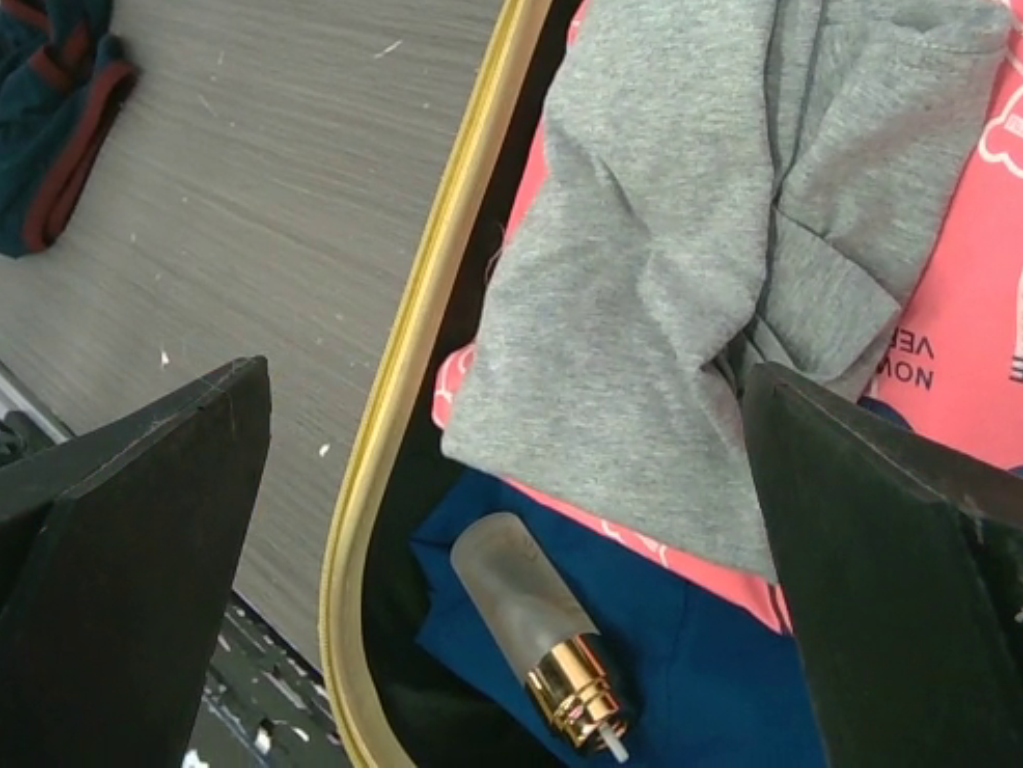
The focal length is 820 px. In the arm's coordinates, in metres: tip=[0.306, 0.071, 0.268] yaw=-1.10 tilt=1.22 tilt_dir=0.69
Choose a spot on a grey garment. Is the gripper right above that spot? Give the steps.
Grey garment: pixel (735, 187)
Going straight down, the gripper lands at: (717, 433)
Offset right in the image ≈ 0.013 m
Offset up in the image ≈ 0.079 m
Image right, in the arm's axes = (cos(yaw), sin(yaw)) = (cos(-1.10), sin(-1.10)) = (0.454, -0.891)
Image up, in the arm's axes = (-sin(yaw), cos(yaw)) = (0.891, 0.454)
Move = offset right · image right + offset up · image up = 0.013 · (0.454, -0.891) + 0.079 · (0.891, 0.454) = (0.076, 0.024) m
Target = tip + move = (0.306, 0.071) + (0.076, 0.024) = (0.382, 0.095) m
Length of the move = √(0.076² + 0.024²) = 0.080 m
Lined up (within 0.02 m)? 0.080 ≥ 0.02, so no
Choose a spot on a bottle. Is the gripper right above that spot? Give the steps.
Bottle: pixel (538, 632)
Going straight down, the gripper lands at: (717, 433)
Offset right in the image ≈ -0.091 m
Offset up in the image ≈ -0.069 m
Image right, in the arm's axes = (cos(yaw), sin(yaw)) = (cos(-1.10), sin(-1.10)) = (0.454, -0.891)
Image up, in the arm's axes = (-sin(yaw), cos(yaw)) = (0.891, 0.454)
Move = offset right · image right + offset up · image up = -0.091 · (0.454, -0.891) + (-0.069) · (0.891, 0.454) = (-0.103, 0.050) m
Target = tip + move = (0.306, 0.071) + (-0.103, 0.050) = (0.203, 0.121) m
Length of the move = √((-0.103)² + 0.050²) = 0.114 m
Lined up (within 0.02 m)? 0.114 ≥ 0.02, so no
